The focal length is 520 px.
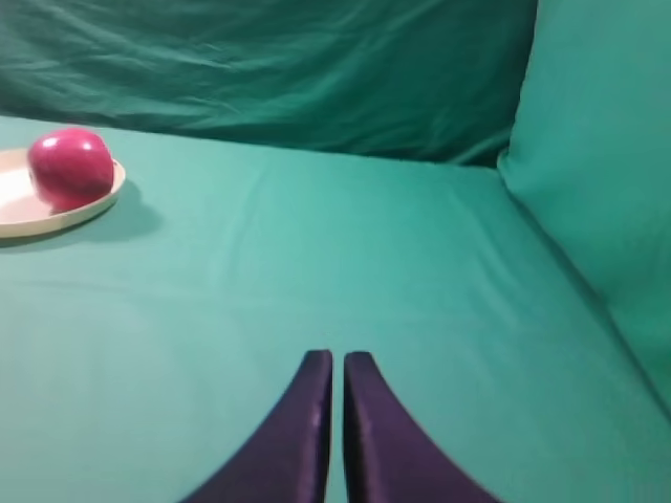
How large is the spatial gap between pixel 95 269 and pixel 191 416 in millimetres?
188

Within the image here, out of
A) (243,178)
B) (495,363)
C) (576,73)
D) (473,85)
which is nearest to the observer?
(495,363)

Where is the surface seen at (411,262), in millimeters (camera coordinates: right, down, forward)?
(73, 18, 489)

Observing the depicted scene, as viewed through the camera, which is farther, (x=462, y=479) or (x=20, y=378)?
(x=20, y=378)

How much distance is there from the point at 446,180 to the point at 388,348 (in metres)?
0.333

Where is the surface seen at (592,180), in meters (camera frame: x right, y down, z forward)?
(0.230, -0.056, 0.465)

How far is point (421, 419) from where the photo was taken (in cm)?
33.0

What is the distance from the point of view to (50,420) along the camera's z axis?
12.21 inches

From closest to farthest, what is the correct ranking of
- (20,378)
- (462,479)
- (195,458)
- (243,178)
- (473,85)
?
(462,479) < (195,458) < (20,378) < (243,178) < (473,85)

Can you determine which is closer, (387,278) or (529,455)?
(529,455)

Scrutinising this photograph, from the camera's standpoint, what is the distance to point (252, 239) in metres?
0.505

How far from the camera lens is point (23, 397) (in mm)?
323

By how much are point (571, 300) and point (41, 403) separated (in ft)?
1.354

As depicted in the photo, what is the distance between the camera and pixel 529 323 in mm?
422

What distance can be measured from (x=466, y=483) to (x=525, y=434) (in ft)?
0.951

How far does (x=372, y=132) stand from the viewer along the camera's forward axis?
2.413 feet

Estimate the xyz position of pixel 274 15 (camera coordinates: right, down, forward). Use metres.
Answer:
(-0.078, -0.297, 0.677)

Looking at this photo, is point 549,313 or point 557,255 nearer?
point 549,313

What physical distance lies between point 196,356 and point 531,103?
0.480m

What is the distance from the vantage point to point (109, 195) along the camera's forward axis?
518mm

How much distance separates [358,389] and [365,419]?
10mm

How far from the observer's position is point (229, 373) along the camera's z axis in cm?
35.2

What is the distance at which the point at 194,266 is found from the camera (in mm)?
458
